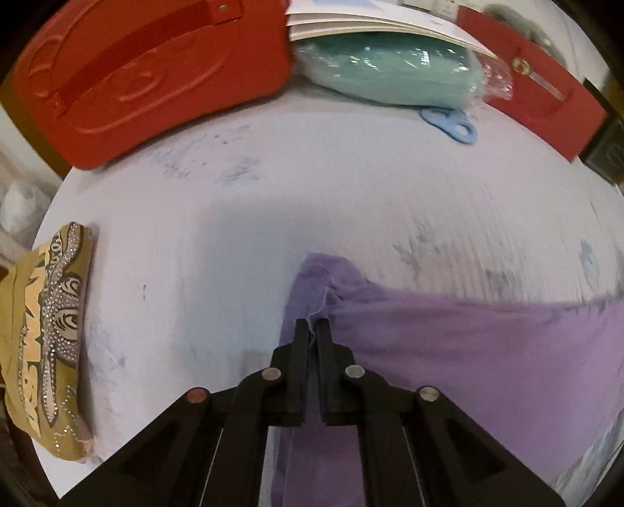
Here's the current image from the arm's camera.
### How far is the soft purple cloth seen at <448, 351> from point <320, 316>?
Point <320, 316> lies at a distance from the soft purple cloth seen at <448, 351> of about 3.0 in.

### How far is point <327, 153> from point <393, 394>?
Point <393, 394> lies at a distance from point <327, 153> of about 6.9 in.

### How far is point <312, 453> from point <341, 205>?
Point <341, 205> lies at a distance from point <312, 453> of about 6.1 in.

### How far is point <481, 273> from point <497, 137>?
Point <497, 137> lies at a distance from point <481, 273> of about 8.0 in.

### Would point <393, 394> be farther from the viewpoint than the soft purple cloth seen at <448, 351>?
no

### How far into the scene is point <320, 316>, counting from the camera?
The distance between the lens and point <320, 316> is 5.0 in.

